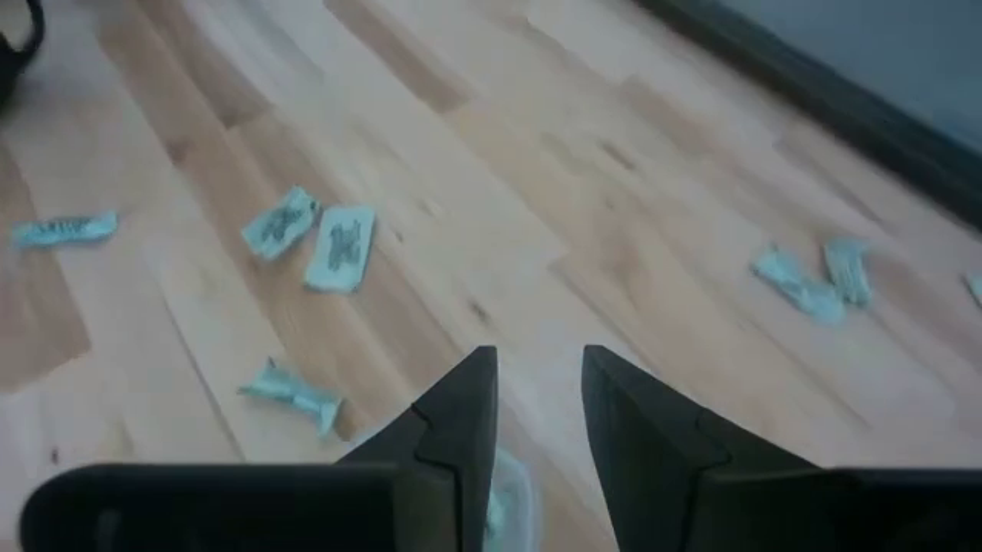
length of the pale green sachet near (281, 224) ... 5.2 centimetres
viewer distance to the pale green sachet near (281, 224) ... 32.6 centimetres
